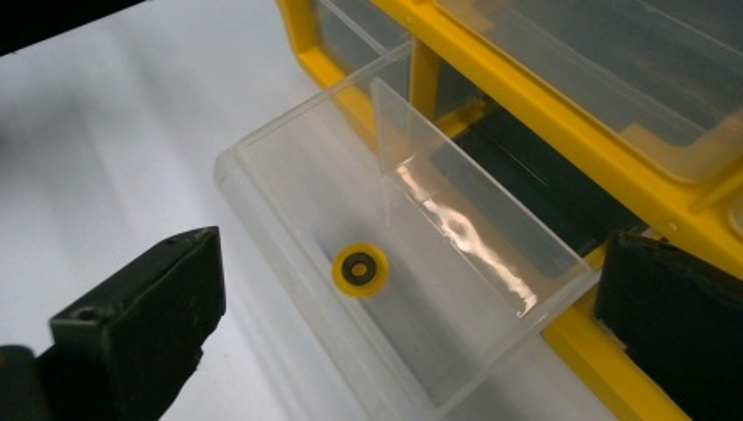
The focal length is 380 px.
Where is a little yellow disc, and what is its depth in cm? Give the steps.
Location: (360, 269)
Endpoints: (335, 258), (384, 282)
Size in pixels = √((384 − 335)² + (282 − 258)²) = 55 px
True size ≈ 2.7 cm
Distance from the camera = focal length × true size / size in pixels = 380 × 2.7 / 55 = 18.7 cm
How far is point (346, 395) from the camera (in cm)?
19.5
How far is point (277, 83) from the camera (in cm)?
30.6
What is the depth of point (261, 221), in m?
0.135
